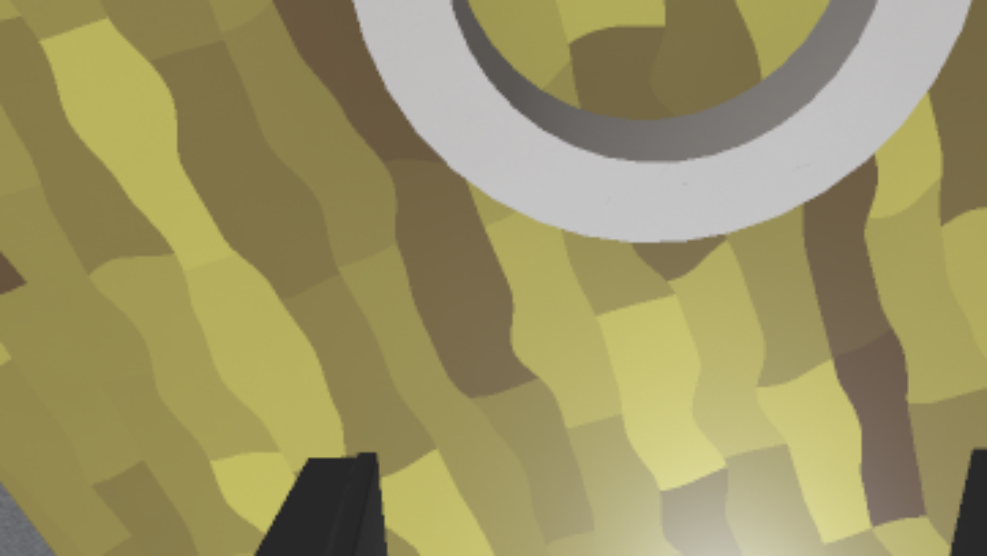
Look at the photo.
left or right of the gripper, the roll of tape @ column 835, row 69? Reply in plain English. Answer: With respect to the fingers, the roll of tape @ column 835, row 69 is located on the right.
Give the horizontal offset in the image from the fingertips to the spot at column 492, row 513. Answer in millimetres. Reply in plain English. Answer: In the left-right direction, the spot at column 492, row 513 is displaced from the claw by 28 mm left.
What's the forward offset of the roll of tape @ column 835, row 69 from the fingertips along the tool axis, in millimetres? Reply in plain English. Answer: Only counting the approach direction, the roll of tape @ column 835, row 69 is forward of the fingertip plane by 102 mm.
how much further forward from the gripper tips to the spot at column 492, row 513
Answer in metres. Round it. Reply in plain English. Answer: The gripper's remaining advance to be level with the spot at column 492, row 513 is 0.12 m.
